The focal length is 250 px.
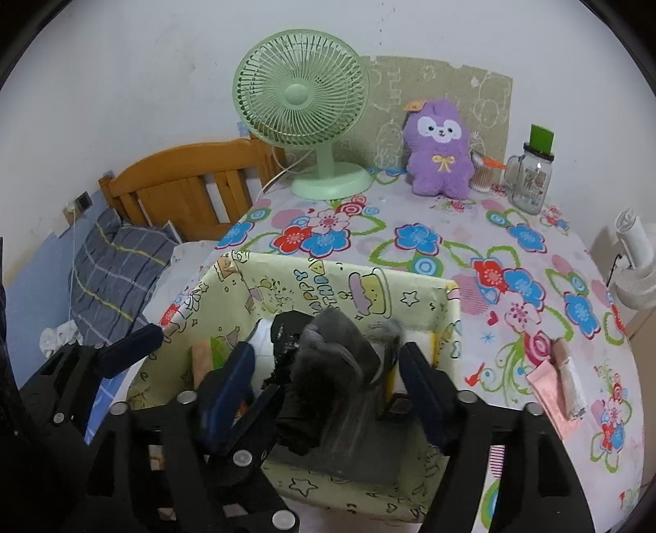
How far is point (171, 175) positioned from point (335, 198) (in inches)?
24.02

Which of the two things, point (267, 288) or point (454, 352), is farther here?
point (267, 288)

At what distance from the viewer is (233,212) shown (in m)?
0.755

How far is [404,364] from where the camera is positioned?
0.102 m

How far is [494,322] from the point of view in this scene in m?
0.241

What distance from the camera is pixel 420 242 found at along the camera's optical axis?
352mm

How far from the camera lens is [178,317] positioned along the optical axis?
167 mm

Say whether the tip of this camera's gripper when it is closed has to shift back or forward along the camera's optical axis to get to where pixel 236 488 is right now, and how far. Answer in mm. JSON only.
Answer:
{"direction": "back", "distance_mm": 70}

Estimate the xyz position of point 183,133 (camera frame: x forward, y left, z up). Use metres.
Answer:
(0.592, 0.440, 0.457)

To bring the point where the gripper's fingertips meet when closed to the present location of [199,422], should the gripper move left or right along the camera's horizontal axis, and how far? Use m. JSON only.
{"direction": "left", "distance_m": 0.043}

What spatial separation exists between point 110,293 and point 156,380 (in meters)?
0.782

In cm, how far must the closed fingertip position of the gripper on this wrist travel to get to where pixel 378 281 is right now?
7.3

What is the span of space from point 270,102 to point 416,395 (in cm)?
41.0

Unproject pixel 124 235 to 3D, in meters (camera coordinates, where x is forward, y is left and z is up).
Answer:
(0.757, 0.805, 0.181)

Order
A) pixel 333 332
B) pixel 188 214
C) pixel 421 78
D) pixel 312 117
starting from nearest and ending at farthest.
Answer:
pixel 333 332 → pixel 312 117 → pixel 421 78 → pixel 188 214

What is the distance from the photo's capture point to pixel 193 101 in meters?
0.514

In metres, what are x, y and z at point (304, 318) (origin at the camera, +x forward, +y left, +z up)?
(0.189, 0.016, -0.028)

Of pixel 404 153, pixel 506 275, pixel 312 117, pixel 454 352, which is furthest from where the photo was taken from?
pixel 404 153

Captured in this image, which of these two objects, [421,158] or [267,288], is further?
[421,158]

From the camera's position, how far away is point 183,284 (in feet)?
1.519

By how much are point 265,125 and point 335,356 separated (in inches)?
14.94

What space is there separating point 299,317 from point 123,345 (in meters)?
0.128

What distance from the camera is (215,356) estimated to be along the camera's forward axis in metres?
0.171

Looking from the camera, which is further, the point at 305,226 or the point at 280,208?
the point at 280,208

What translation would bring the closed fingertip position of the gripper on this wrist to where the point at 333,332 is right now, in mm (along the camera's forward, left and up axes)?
(23, -4, 5)

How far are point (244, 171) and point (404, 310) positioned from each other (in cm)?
65.4

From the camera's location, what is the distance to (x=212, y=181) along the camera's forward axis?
706 millimetres
